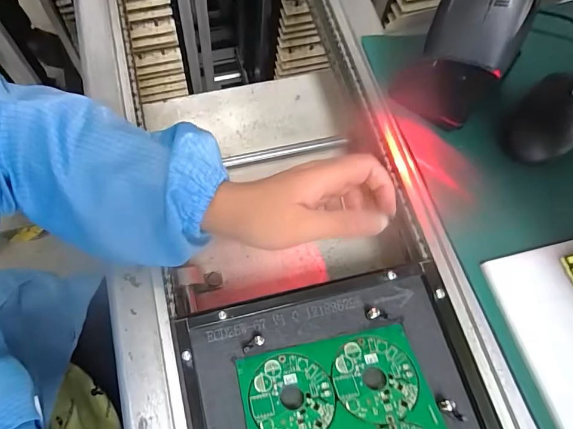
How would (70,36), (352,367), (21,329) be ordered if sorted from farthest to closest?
(70,36)
(21,329)
(352,367)

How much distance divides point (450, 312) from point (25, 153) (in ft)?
1.228

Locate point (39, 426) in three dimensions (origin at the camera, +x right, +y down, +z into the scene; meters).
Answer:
(-0.188, 0.161, 0.266)

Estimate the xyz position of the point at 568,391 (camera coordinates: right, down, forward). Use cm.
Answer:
(22.2, 14.2, 32.2)

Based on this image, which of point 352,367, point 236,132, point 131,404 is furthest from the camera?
point 236,132

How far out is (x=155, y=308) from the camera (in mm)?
317

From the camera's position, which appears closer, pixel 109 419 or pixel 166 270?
pixel 166 270

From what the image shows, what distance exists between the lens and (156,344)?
0.304m

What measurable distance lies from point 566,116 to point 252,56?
0.920 m

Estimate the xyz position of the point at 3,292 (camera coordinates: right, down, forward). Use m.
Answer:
(-0.352, 0.096, 0.444)

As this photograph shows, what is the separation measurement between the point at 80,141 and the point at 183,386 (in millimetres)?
213

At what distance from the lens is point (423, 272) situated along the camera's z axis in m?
0.352

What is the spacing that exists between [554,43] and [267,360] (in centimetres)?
44.9

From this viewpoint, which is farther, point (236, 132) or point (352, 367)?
point (236, 132)

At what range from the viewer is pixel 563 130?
0.402m

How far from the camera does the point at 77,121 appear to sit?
0.993ft

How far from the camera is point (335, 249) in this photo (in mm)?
476

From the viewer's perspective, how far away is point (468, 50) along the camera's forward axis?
1.097 feet

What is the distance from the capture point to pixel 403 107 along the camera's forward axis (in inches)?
16.78

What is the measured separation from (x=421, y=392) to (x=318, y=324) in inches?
3.73

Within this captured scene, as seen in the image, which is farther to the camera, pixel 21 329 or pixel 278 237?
pixel 21 329

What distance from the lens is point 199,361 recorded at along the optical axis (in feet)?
1.008

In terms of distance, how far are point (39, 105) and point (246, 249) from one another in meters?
0.262
